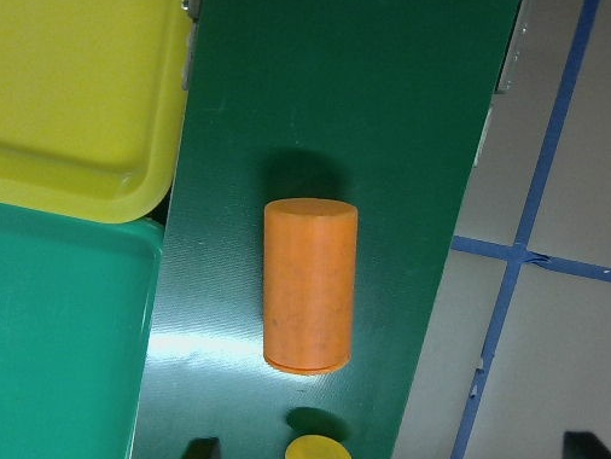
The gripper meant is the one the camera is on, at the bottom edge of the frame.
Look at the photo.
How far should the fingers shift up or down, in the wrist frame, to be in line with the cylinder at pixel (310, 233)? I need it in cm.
up: 5.2
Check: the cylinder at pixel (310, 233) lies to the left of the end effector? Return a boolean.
True
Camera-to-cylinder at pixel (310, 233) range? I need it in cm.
25.8
